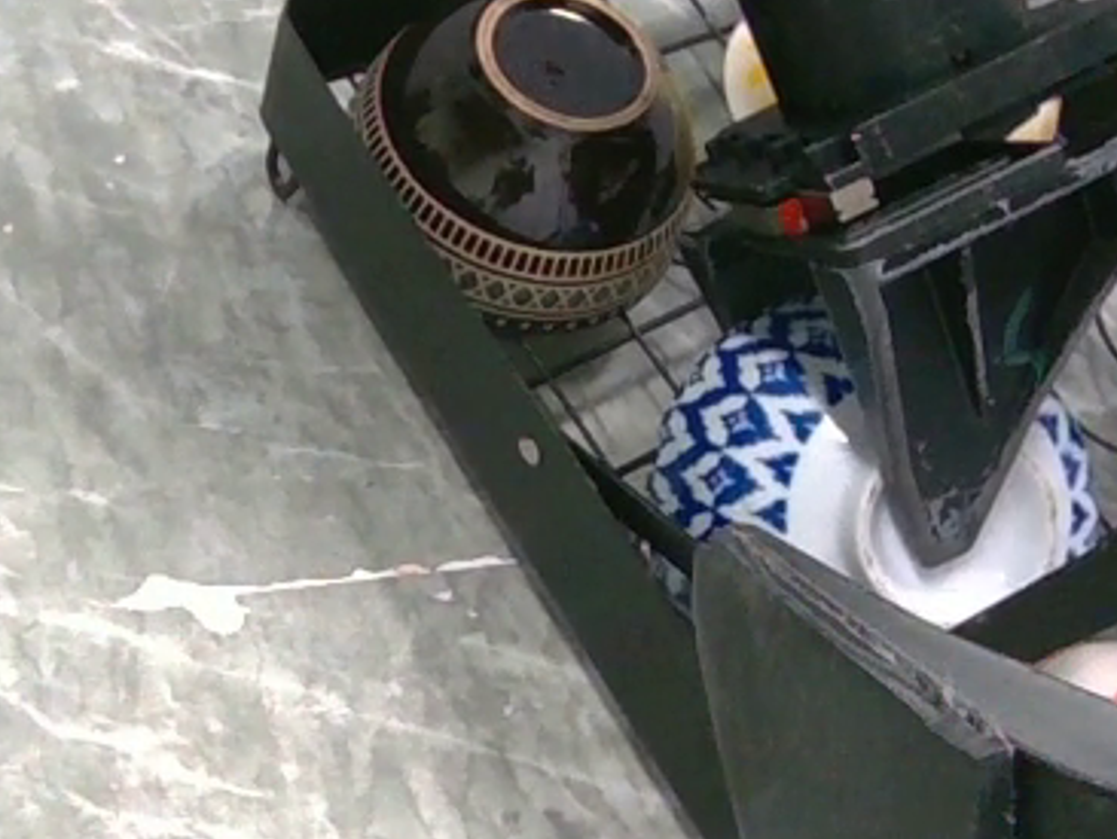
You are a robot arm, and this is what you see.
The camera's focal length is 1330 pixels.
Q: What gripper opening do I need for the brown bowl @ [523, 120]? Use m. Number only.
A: 0.081
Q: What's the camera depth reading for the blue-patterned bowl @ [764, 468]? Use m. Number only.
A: 0.322
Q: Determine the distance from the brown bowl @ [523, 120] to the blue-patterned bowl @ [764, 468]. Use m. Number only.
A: 0.114
